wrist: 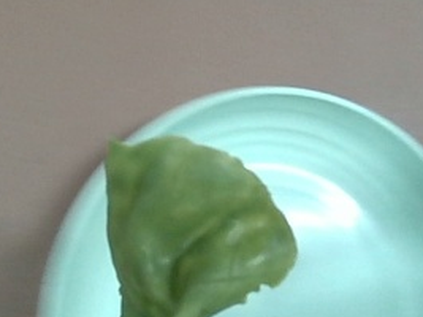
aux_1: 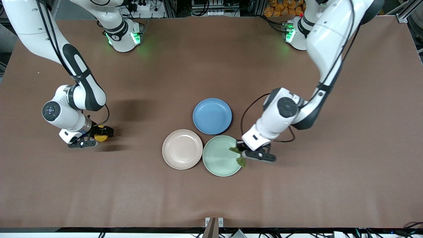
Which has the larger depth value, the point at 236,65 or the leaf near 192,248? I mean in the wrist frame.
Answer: The point at 236,65 is further.
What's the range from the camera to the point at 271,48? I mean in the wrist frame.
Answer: Somewhere near 29.9 centimeters.
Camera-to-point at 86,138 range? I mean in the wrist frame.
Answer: That's 27.0 centimeters.
